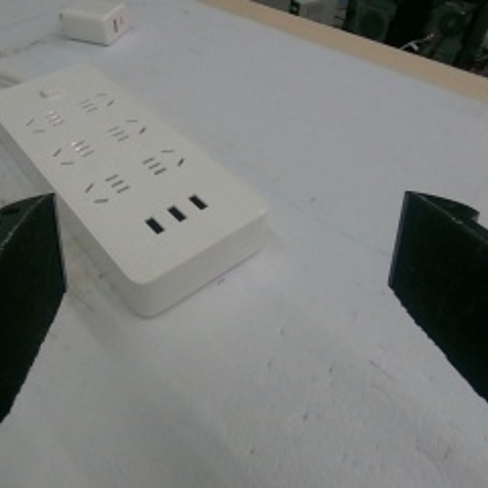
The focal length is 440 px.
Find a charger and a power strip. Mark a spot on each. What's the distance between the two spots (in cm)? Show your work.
Charger: at (102, 25), depth ≈ 41.8 cm
Power strip: at (161, 214), depth ≈ 23.0 cm
Difference across the image ≈ 20.4 cm
Depth difference = 41.8 - 23.0 = 18.8 cm
Total distance = √(difference across the image² + depth difference²) = √(20.4² + 18.8²) = 27.7 cm
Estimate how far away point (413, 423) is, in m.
0.185
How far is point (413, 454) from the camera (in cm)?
17.7
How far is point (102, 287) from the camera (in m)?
0.236
